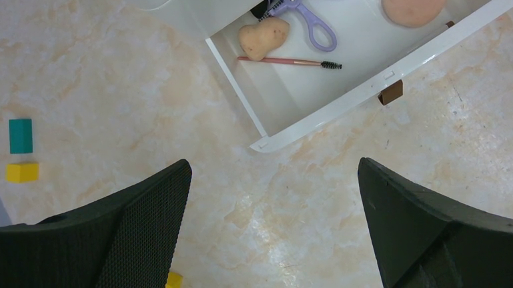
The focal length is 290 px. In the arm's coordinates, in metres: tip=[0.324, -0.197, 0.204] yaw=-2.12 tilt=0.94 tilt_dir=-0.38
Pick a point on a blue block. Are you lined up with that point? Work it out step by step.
Blue block: at (19, 125)
Spot straight below the gripper: (311, 153)
Offset right in the image ~ -0.415 m
Offset up in the image ~ 0.036 m
Image right, in the arm's axes = (cos(yaw), sin(yaw)) = (cos(-2.12), sin(-2.12)) = (-0.522, -0.853)
Image up, in the arm's axes = (-sin(yaw), cos(yaw)) = (0.853, -0.522)
Move = offset right * image right + offset up * image up = -0.415 * (-0.522, -0.853) + 0.036 * (0.853, -0.522) = (0.247, 0.335) m
New position = tip + move = (0.324, -0.197) + (0.247, 0.335) = (0.571, 0.138) m
Length of the move = sqrt(0.247**2 + 0.335**2) = 0.416 m
Lined up (within 0.02 m)? 0.416 >= 0.02, so no
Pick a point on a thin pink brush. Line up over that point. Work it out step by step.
Thin pink brush: at (327, 65)
Spot straight below the gripper: (311, 153)
Offset right in the image ~ 0.019 m
Offset up in the image ~ 0.095 m
Image right, in the arm's axes = (cos(yaw), sin(yaw)) = (cos(-2.12), sin(-2.12)) = (-0.522, -0.853)
Image up, in the arm's axes = (-sin(yaw), cos(yaw)) = (0.853, -0.522)
Move = offset right * image right + offset up * image up = 0.019 * (-0.522, -0.853) + 0.095 * (0.853, -0.522) = (0.071, -0.066) m
New position = tip + move = (0.324, -0.197) + (0.071, -0.066) = (0.395, -0.263) m
Length of the move = sqrt(0.071**2 + (-0.066)**2) = 0.097 m
Already lined up (within 0.02 m)? 0.097 >= 0.02, so no
